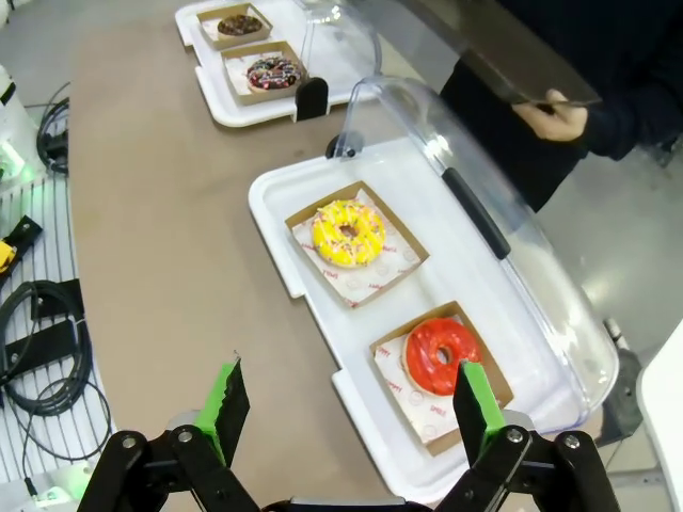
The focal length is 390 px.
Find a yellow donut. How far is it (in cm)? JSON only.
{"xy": [349, 235], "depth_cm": 48.9}
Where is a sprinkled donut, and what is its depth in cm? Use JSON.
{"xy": [269, 74], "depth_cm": 58.4}
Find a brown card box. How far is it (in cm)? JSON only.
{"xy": [451, 309], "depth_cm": 46.0}
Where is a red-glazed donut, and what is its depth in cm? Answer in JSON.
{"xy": [446, 336], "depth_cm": 43.5}
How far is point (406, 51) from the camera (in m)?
2.29
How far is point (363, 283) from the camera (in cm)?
47.7
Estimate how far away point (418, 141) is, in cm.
37.0
